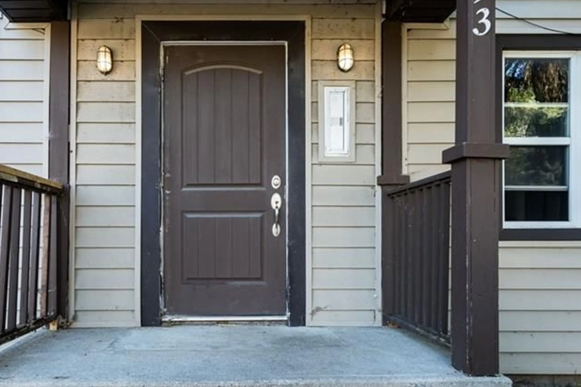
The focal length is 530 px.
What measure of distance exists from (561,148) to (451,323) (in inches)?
78.2

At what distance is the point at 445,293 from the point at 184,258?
1625 mm

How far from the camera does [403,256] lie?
326 centimetres

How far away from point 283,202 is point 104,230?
120 cm

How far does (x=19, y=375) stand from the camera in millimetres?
2095

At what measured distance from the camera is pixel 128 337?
2.93m

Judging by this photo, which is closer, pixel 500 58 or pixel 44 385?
pixel 44 385

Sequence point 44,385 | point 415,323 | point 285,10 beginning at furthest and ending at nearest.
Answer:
1. point 285,10
2. point 415,323
3. point 44,385

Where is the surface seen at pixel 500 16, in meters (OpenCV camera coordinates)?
(1.38, -1.17, 3.82)

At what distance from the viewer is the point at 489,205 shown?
236cm

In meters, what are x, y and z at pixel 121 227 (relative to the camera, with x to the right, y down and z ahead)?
(-1.11, 0.22, 3.35)

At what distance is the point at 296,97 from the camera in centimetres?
355

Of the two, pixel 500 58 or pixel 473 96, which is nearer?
pixel 473 96

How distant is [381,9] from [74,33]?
202 centimetres

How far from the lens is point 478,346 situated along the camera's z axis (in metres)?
2.30

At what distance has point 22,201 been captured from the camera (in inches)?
108

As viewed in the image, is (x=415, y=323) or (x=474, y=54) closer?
(x=474, y=54)

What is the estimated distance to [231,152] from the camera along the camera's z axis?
11.4 feet

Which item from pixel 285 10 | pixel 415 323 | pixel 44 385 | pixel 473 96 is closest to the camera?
pixel 44 385

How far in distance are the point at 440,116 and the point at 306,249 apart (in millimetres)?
1251

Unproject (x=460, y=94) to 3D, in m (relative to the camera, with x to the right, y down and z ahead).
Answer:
(0.73, -0.43, 2.46)

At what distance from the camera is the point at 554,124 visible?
386 cm

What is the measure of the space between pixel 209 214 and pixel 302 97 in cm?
98
